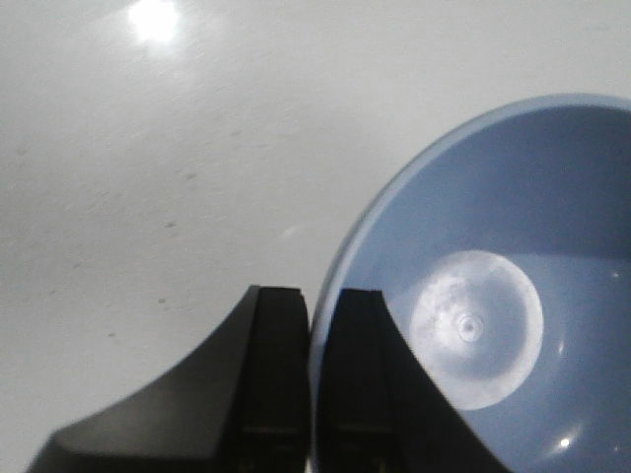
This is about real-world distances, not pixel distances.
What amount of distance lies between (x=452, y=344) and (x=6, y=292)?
0.587ft

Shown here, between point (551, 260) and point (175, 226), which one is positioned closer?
point (551, 260)

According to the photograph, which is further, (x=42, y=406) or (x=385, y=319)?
(x=42, y=406)

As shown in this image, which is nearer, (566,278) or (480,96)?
(566,278)

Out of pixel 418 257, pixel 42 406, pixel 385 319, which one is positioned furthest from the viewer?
pixel 42 406

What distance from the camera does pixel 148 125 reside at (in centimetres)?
21.9

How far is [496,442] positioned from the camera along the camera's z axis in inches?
6.28

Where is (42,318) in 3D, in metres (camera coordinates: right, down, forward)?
(-0.114, 0.044, 0.204)

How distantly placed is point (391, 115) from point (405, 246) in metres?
0.111

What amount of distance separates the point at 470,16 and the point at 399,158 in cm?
8.7

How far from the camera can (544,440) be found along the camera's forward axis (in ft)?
0.523

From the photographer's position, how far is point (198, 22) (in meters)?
0.227

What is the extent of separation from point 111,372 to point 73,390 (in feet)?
0.053

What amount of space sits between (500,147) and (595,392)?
93 mm

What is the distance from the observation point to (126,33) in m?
0.221

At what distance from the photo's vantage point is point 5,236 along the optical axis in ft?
0.671

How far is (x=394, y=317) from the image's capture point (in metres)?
0.158

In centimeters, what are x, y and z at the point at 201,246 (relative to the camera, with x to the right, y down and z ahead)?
(-5.2, 1.5, 21.8)

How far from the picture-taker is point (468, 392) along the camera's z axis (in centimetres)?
16.4

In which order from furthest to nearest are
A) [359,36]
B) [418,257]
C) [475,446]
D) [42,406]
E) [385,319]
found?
[359,36] > [42,406] > [418,257] > [385,319] > [475,446]

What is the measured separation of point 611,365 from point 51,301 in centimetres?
21.4

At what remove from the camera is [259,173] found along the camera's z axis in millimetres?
225

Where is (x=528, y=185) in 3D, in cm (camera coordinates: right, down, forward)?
(6.4, -0.9, 14.7)
